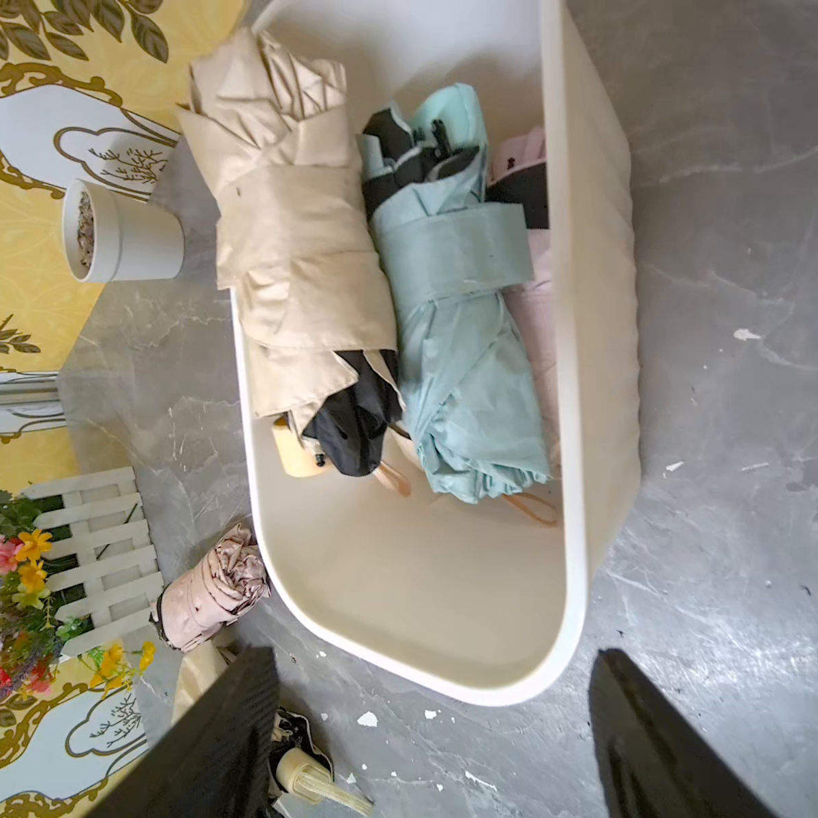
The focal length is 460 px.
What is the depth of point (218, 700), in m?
0.077
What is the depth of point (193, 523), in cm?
57.0
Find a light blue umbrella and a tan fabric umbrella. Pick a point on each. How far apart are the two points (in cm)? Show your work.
Light blue umbrella: at (453, 243), depth ~ 18.7 cm
Tan fabric umbrella: at (267, 129), depth ~ 16.9 cm
Gap across the image ~ 7.8 cm
Depth gap = 18.7 - 16.9 = 1.8 cm
Straight-line distance = sqrt(gap across the image**2 + depth gap**2) = sqrt(7.8**2 + 1.8**2) = 8.0 cm
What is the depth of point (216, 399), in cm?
51.2
